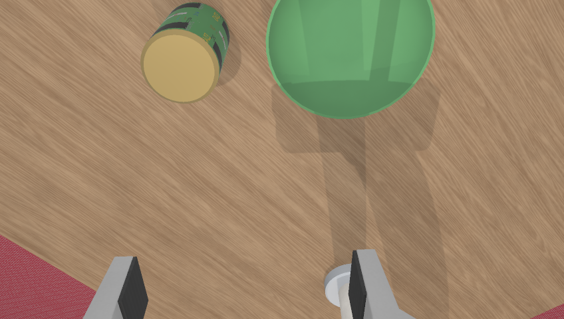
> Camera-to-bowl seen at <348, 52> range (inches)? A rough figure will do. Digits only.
20
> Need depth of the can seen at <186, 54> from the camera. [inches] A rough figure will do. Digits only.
16
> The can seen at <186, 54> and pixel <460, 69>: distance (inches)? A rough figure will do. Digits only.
13
